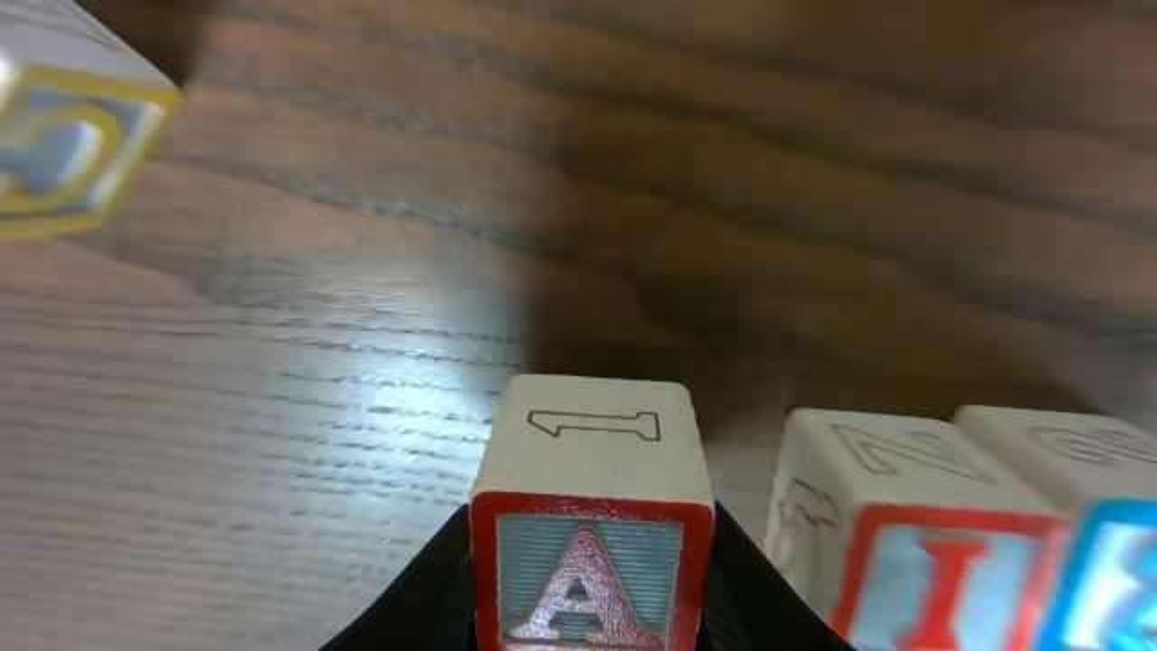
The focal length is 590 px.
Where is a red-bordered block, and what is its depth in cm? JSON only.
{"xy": [572, 534], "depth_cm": 7.1}
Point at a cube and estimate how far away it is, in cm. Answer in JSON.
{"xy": [85, 96], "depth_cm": 7.8}
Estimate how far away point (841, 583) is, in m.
0.082
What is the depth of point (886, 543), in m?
0.079
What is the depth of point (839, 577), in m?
0.082
